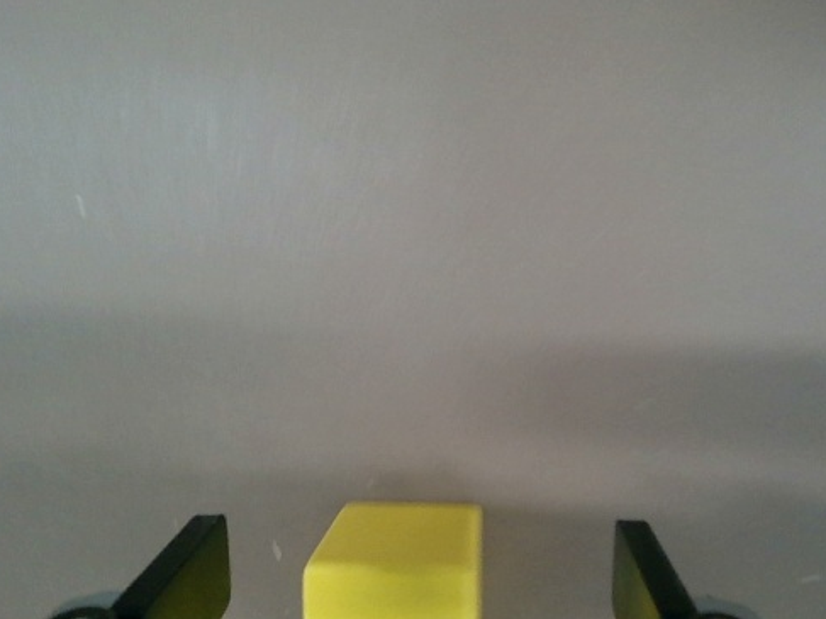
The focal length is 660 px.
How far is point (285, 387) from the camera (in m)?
0.24
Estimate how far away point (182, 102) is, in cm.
23.1
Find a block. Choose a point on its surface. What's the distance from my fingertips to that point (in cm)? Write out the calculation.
Where the fingertips would meet: at (427, 536), depth ≈ 16.4 cm
Block: at (396, 601), depth ≈ 18.5 cm
Ahead = object depth - fingertip depth = 18.5 - 16.4 = 2.1 cm
Right of the fingertips ≈ -1.0 cm
Down from the fingertips ≈ 2.6 cm
Straight-line distance = sqrt(ahead^2 + right^2 + down^2) = sqrt(2.1^2 + (-1.0)^2 + 2.6^2) = 3.5 cm
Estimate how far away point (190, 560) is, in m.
0.13
